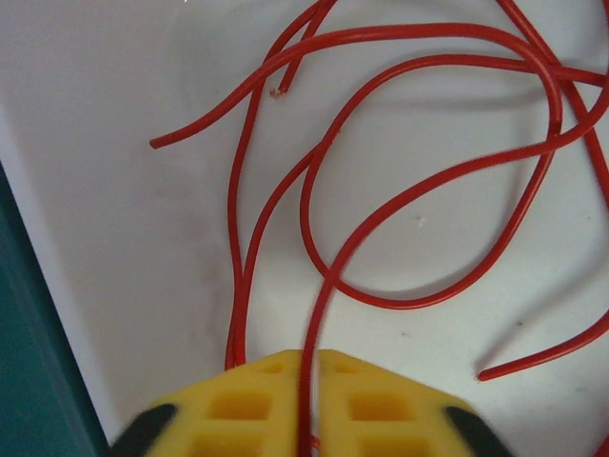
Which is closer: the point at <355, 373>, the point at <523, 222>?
The point at <355, 373>.
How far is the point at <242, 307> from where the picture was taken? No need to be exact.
132 millimetres.
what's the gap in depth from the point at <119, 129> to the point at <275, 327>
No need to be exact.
22 millimetres.
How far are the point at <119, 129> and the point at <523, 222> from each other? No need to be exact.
128 millimetres.
